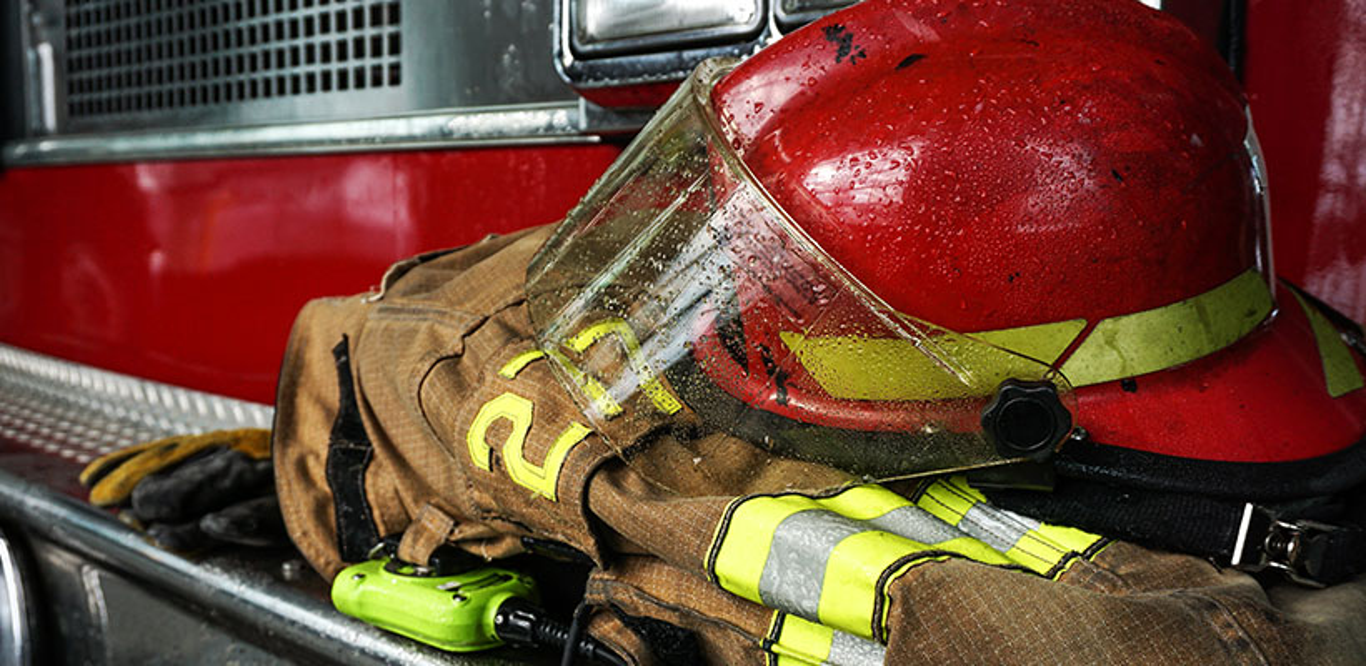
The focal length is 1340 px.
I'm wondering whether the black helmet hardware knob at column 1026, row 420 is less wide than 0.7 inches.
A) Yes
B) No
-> B)
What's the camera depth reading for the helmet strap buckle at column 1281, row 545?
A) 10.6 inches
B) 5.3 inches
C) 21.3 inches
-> C)
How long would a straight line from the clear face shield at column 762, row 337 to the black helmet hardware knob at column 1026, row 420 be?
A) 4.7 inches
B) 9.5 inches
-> A)
